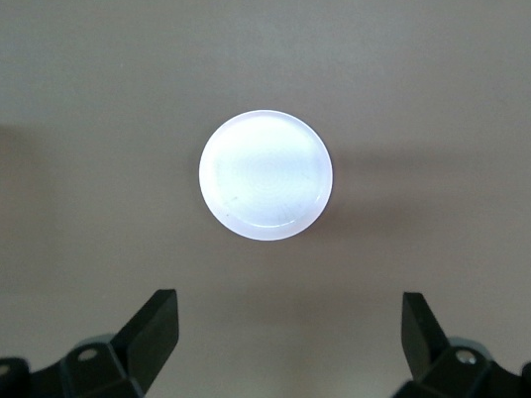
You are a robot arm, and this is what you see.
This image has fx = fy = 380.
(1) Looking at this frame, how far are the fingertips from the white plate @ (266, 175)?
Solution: 390 mm
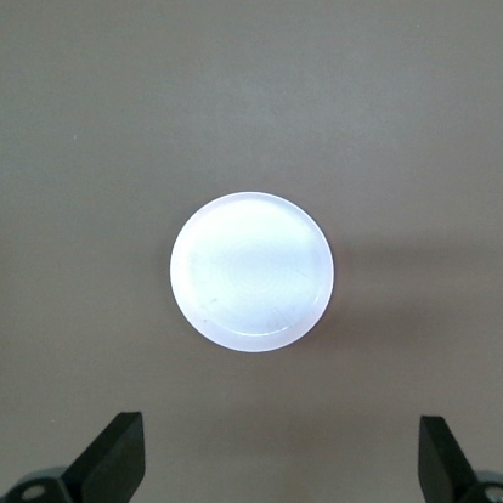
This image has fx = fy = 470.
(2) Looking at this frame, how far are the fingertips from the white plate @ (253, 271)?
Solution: 390 mm
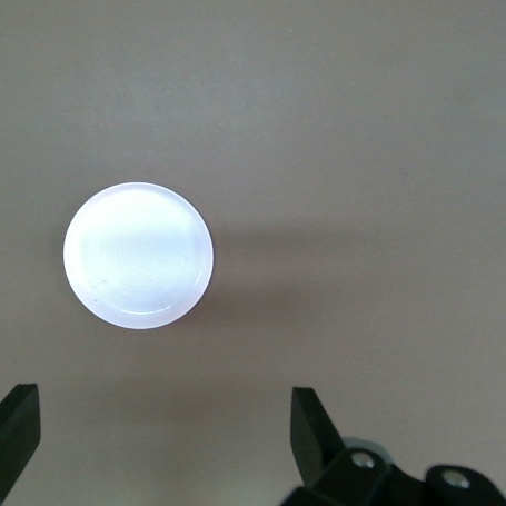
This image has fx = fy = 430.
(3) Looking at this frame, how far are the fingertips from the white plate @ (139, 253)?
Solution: 390 mm
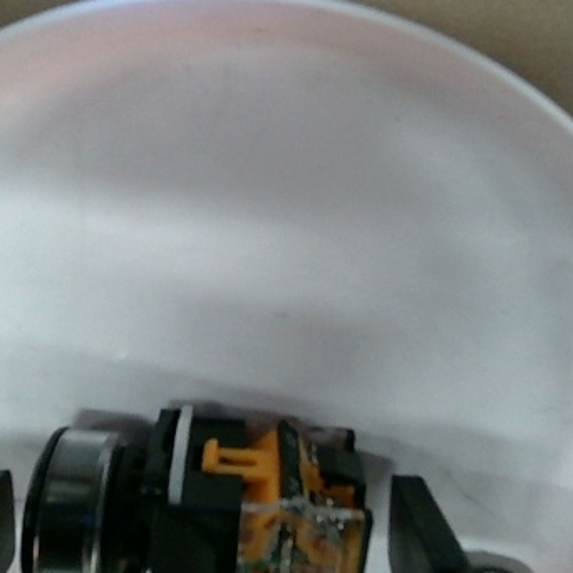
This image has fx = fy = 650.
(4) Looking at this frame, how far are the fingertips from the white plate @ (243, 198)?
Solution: 80 mm
